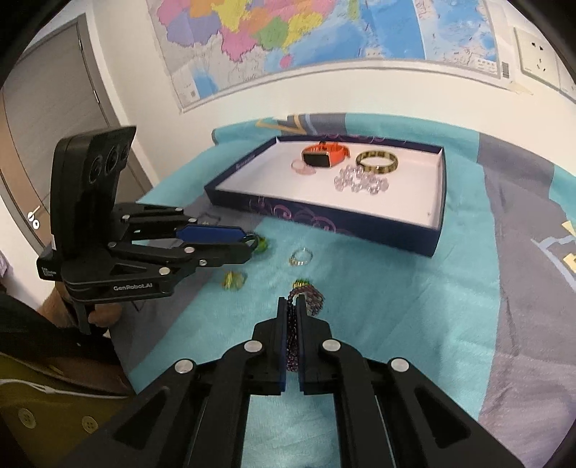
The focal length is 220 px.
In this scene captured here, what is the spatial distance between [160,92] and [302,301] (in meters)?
0.975

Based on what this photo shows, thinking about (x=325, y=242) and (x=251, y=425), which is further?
(x=325, y=242)

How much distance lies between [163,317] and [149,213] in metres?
0.103

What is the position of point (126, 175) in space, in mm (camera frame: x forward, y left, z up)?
(1074, 1042, 469)

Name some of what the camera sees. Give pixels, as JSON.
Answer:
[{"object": "map", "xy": [288, 32]}, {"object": "door", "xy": [54, 107]}, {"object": "purple beaded chain", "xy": [312, 298]}]

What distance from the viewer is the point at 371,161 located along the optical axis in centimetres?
28.7

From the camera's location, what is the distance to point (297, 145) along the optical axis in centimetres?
36.7

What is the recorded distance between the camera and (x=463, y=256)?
14.9cm

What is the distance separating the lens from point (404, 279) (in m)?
0.155

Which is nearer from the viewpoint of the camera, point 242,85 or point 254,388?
point 254,388

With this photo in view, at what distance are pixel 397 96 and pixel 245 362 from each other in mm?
426

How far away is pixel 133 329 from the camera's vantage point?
18.3cm

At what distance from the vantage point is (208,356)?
151 millimetres

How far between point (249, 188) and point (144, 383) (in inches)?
11.09

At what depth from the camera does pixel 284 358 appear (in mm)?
76

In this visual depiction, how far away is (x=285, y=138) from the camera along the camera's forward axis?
1.232 feet

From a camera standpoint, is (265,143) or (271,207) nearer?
(271,207)

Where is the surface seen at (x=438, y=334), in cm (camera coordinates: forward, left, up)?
(11.6, -10.1, -5.8)
